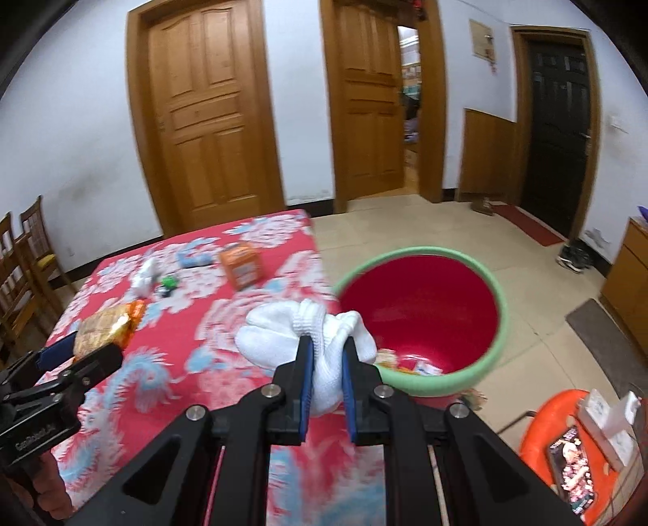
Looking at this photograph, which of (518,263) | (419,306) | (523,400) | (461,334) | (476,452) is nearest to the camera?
(476,452)

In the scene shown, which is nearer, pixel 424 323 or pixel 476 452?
pixel 476 452

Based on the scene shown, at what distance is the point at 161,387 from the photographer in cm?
19.5

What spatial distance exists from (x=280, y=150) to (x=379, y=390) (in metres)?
1.660

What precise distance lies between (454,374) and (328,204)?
5.525 ft

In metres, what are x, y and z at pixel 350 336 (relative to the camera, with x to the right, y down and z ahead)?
(0.013, 0.026, 0.117)

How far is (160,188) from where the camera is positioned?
139.8 centimetres

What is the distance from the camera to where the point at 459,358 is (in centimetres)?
39.2

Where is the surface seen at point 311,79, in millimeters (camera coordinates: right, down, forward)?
(-80, -1272, 1184)

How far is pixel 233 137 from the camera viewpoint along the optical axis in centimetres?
147.6

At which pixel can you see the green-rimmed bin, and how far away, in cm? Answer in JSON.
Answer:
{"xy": [500, 323], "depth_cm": 24.1}

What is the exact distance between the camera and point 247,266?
30.0cm

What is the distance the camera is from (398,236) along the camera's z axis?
1.492m

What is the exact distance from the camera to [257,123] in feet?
4.745

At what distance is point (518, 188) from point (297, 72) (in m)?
2.261

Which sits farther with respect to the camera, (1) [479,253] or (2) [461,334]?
(1) [479,253]

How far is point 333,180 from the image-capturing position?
1.656m

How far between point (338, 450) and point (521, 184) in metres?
2.786
